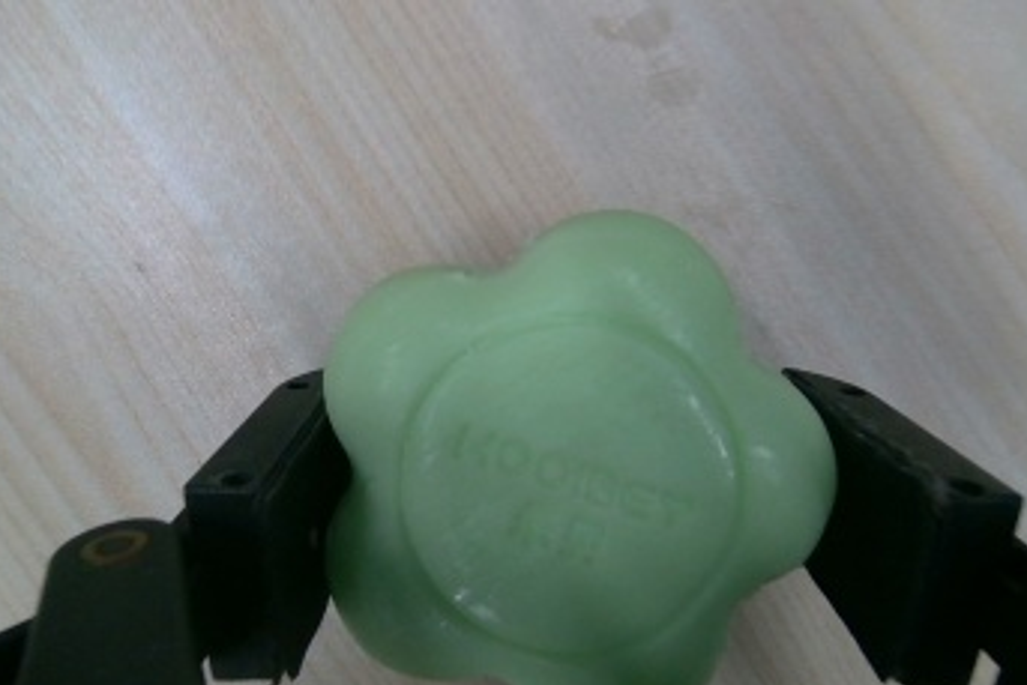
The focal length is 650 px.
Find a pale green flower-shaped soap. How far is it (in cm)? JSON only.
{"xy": [594, 486], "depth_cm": 6.7}
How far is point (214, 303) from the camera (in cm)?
11.0
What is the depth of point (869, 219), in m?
0.111
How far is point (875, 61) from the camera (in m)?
0.108
